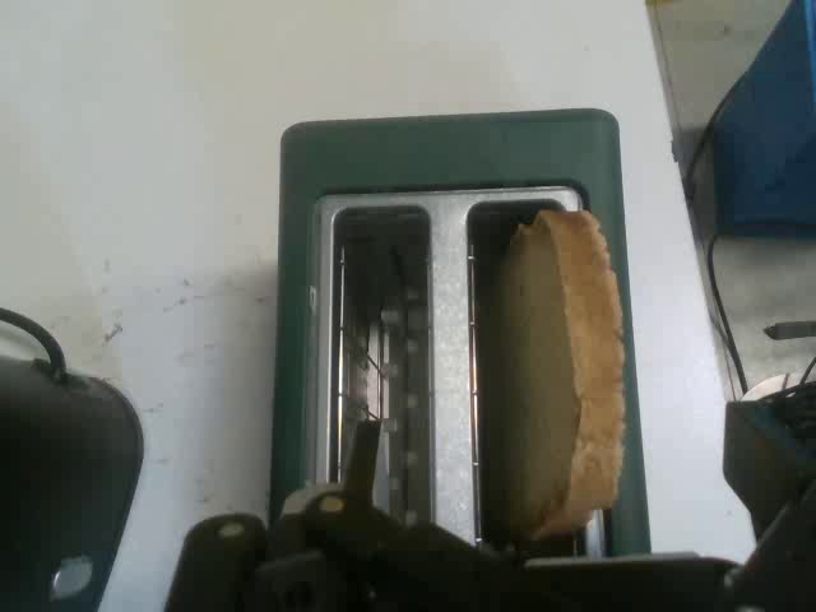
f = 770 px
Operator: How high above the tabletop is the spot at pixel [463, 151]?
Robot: Approx. 162 millimeters.
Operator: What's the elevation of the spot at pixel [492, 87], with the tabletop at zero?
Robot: Approx. 0 millimeters.
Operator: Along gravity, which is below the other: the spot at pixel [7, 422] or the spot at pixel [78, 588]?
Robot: The spot at pixel [78, 588].
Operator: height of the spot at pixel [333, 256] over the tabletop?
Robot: Approx. 159 millimeters.
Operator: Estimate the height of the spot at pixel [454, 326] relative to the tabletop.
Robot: Approx. 161 millimeters.
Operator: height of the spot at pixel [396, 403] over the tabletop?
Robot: Approx. 77 millimeters.
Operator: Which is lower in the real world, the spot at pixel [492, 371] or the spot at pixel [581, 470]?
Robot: The spot at pixel [492, 371].
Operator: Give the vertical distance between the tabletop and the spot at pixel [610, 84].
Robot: Approx. 0 millimeters.
